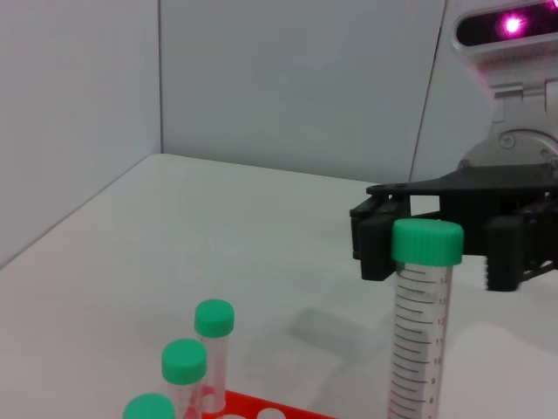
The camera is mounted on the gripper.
Along the viewing direction, how far away is the spot at pixel column 154, row 314? Measure in centimetres.
=> 45.6 cm
Could you estimate how far the spot at pixel column 277, row 230 is from the camera? Measure in centimetres.
=> 61.4 cm
The spot at pixel column 340, row 331 from the spot at pixel column 378, row 388, distance? Measure in centimetres.
=> 6.7 cm
What's the camera depth reading for the spot at pixel column 378, row 388? Measure in centimetres.
=> 40.5 cm
Tell me how far it is between the spot at pixel column 154, row 314 and the spot at pixel column 392, row 106. Measure in centimetres.
=> 45.2 cm
The spot at pixel column 74, row 79 — depth? Measure in centimetres.
=> 55.2 cm
What's the z-distance of the spot at pixel column 532, row 319 from the camera? Measure in centimetres.
=> 50.6 cm
